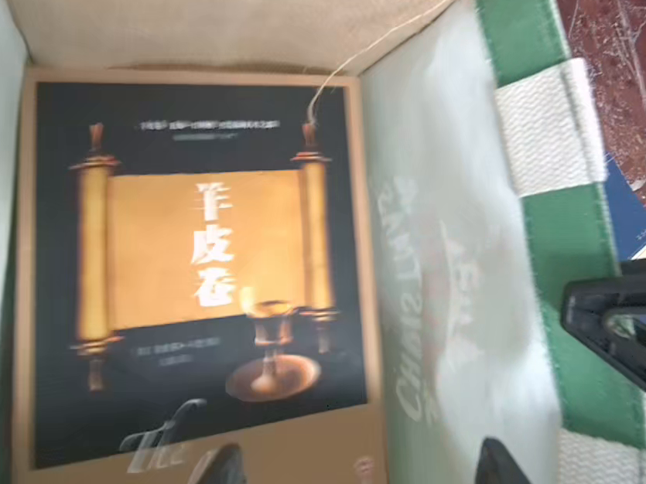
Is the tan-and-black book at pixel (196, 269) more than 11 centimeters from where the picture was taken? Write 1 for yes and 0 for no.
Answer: 1
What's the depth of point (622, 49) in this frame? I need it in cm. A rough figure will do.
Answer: About 51 centimeters.
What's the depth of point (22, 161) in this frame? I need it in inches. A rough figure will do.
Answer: About 8 inches.
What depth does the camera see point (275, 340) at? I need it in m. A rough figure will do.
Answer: About 0.24 meters.
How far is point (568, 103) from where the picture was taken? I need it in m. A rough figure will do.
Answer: About 0.16 meters.
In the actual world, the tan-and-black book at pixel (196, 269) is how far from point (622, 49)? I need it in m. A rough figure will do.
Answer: About 0.51 meters.
